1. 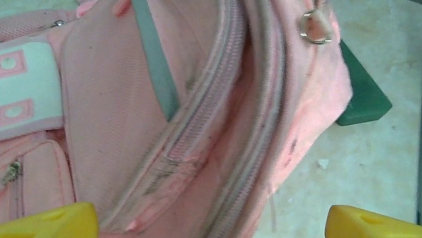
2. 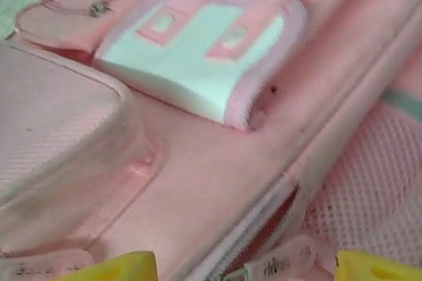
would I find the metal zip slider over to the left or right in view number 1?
left
